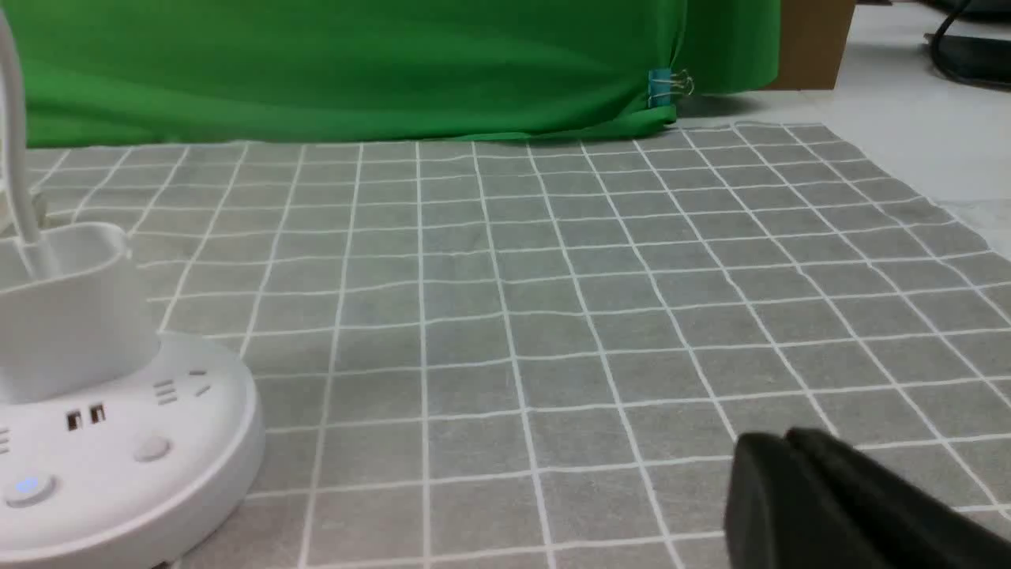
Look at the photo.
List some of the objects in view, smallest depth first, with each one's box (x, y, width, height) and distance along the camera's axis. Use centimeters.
- white desk lamp: [0, 10, 265, 559], 28.8 cm
- green cloth: [0, 0, 780, 146], 60.4 cm
- blue binder clip: [648, 68, 46, 40], 64.5 cm
- brown cardboard box: [766, 0, 89, 90], 73.7 cm

